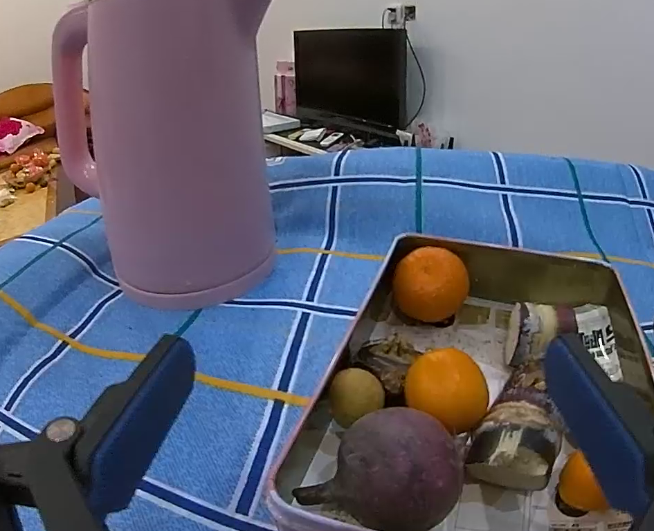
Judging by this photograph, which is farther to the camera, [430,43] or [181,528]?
[430,43]

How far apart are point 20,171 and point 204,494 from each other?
6.572ft

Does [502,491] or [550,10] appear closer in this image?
[502,491]

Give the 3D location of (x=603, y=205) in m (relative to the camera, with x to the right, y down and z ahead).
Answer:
(0.258, -0.051, 0.332)

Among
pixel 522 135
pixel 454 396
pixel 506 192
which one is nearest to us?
pixel 454 396

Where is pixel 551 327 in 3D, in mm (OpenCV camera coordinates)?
(120, 36, 204)

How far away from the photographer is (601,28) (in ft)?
3.306

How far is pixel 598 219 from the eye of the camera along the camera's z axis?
325 mm

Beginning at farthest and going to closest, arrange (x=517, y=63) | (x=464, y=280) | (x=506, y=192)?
1. (x=517, y=63)
2. (x=506, y=192)
3. (x=464, y=280)

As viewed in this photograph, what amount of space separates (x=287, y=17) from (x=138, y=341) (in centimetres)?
251.5

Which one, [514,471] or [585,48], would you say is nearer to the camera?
[514,471]

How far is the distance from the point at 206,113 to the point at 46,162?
1968 millimetres

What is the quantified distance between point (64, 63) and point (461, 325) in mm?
354

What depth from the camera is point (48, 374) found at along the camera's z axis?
217mm

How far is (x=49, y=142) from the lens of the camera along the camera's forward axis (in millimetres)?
2626

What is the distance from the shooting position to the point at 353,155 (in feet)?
1.320

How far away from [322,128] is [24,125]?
7.970ft

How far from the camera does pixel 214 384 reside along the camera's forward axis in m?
0.224

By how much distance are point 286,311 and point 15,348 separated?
19.6cm

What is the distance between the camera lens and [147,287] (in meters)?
0.287

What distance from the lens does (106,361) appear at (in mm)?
235

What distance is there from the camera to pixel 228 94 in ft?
0.808

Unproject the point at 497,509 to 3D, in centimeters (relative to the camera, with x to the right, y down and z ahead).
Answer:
(6.9, 10.8, 15.0)
